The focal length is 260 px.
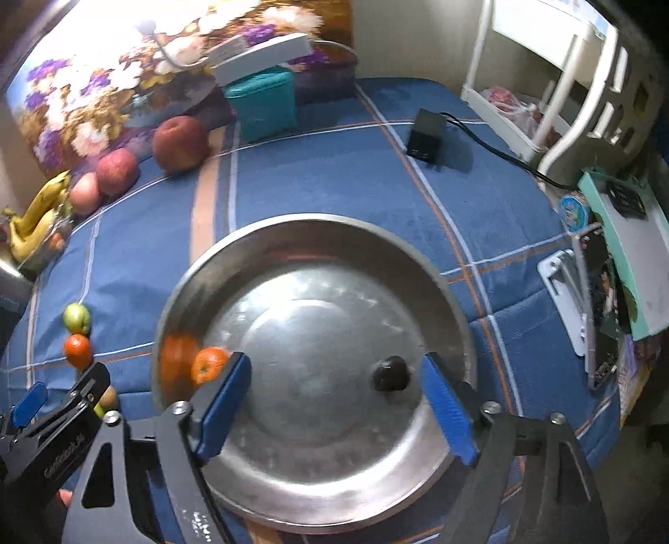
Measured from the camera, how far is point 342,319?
7.71 inches

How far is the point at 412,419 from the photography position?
0.536 feet

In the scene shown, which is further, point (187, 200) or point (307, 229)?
point (187, 200)

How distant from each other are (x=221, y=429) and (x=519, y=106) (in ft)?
1.872

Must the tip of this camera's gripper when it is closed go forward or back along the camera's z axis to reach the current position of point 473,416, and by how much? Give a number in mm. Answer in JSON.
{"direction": "back", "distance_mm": 63}

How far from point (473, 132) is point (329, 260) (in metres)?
0.304

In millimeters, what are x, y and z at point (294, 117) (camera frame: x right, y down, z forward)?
(-49, -217, 274)

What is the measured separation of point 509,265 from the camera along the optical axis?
205mm

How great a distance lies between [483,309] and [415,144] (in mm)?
186

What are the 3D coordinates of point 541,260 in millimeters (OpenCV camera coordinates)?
(222, -29, 207)

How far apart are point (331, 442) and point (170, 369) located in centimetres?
13.3

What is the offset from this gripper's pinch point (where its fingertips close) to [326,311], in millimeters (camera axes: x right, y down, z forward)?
(-6, -18, 69)

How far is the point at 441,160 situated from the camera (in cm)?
25.7

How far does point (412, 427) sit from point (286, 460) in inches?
3.77

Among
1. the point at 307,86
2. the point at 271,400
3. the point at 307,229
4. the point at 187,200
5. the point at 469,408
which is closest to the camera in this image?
the point at 469,408

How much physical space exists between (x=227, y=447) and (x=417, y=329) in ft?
0.569

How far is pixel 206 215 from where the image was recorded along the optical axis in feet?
0.763

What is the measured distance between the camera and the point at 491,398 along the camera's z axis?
164mm

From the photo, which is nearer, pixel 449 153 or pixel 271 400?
pixel 271 400

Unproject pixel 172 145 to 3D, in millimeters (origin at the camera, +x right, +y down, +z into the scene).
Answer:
(-190, -168, 226)

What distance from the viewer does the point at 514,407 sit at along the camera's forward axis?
159mm

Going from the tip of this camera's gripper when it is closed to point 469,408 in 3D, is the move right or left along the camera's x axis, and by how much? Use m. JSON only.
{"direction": "right", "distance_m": 0.044}

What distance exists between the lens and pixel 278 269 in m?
0.208

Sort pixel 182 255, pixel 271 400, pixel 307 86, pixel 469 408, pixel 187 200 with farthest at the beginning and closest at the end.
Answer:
pixel 307 86 > pixel 187 200 > pixel 182 255 > pixel 271 400 > pixel 469 408

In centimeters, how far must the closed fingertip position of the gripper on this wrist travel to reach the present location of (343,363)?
5.8

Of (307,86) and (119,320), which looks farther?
(307,86)

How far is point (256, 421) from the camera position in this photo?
169 millimetres
